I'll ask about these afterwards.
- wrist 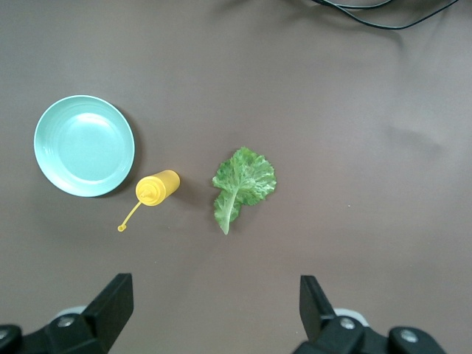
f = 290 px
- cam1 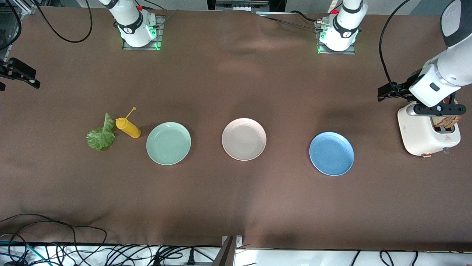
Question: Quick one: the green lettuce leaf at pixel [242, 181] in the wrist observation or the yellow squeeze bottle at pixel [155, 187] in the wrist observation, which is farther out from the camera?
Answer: The green lettuce leaf

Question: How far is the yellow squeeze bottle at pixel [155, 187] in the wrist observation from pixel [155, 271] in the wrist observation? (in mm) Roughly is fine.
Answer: 258 millimeters

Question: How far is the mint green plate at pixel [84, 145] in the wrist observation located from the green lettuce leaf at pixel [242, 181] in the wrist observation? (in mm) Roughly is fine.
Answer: 331 millimeters

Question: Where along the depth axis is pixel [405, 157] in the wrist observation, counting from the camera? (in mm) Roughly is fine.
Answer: 585 millimeters

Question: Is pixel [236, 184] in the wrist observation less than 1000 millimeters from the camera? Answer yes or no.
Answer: Yes

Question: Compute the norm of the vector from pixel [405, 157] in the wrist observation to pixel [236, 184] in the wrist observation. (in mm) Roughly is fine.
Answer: 353 millimeters

